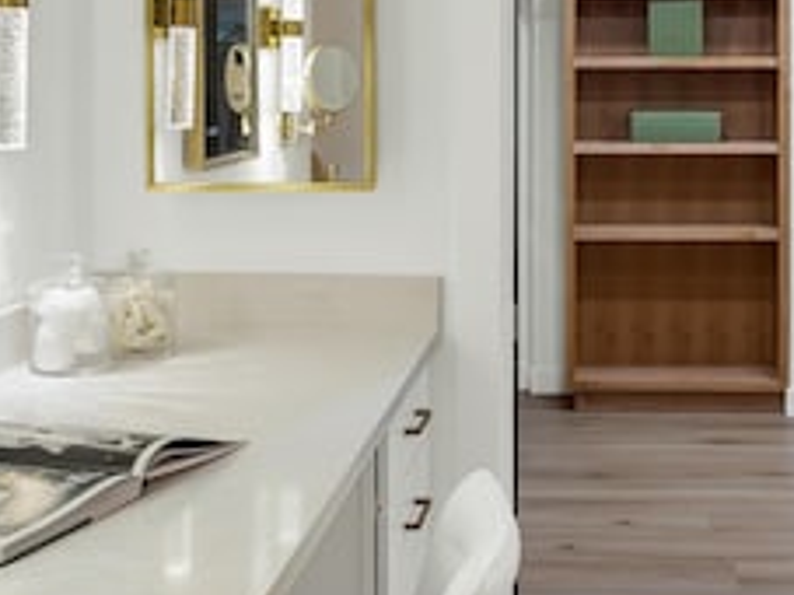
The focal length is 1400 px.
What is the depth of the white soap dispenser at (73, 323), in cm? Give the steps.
Endpoints: (69, 258), (69, 374)
Actual size ≈ 18.9 cm
Size in pixels = 374 - 258 = 116 px
Distance from the camera = focal length · actual size / size in pixels = 1400 · 18.9 / 116 = 228.1 cm
